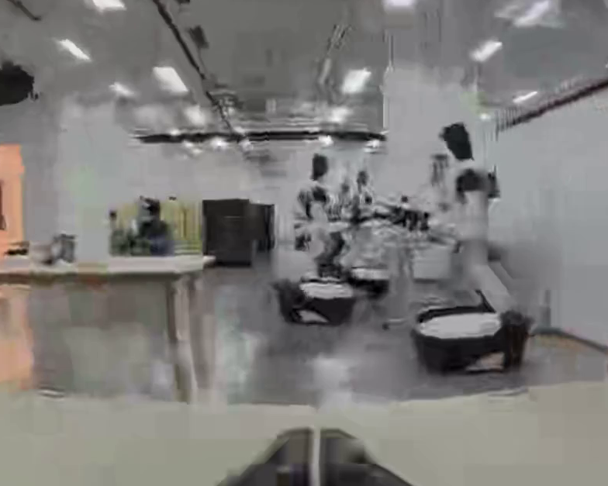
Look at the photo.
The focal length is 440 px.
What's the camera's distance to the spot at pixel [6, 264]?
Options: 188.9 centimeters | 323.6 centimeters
188.9 centimeters
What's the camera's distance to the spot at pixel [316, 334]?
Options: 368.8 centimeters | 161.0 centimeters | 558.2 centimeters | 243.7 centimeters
368.8 centimeters
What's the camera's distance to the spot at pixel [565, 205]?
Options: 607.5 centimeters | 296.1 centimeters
296.1 centimeters
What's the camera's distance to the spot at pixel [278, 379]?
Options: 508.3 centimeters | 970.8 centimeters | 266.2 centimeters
266.2 centimeters
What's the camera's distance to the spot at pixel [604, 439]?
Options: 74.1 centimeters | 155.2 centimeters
74.1 centimeters
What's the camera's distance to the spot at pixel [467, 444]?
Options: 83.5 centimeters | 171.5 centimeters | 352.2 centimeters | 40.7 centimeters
83.5 centimeters
